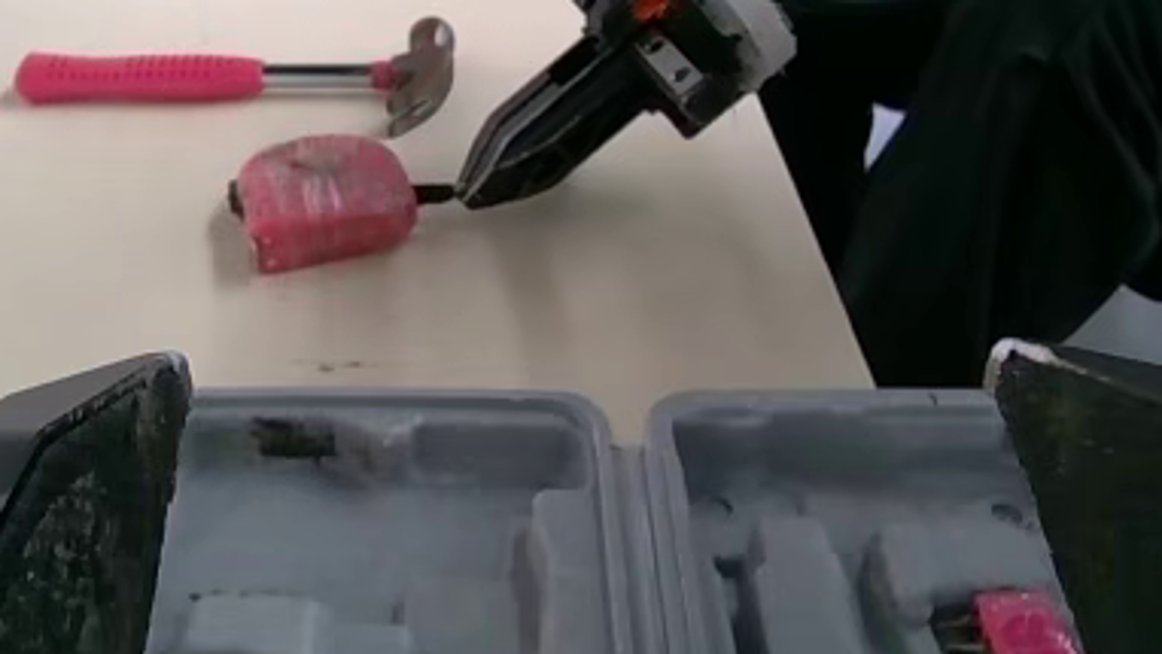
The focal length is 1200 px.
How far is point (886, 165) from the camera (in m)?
0.844
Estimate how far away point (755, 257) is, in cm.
41.2
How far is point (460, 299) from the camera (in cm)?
39.5
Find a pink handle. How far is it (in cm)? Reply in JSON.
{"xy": [50, 77], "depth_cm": 50.7}
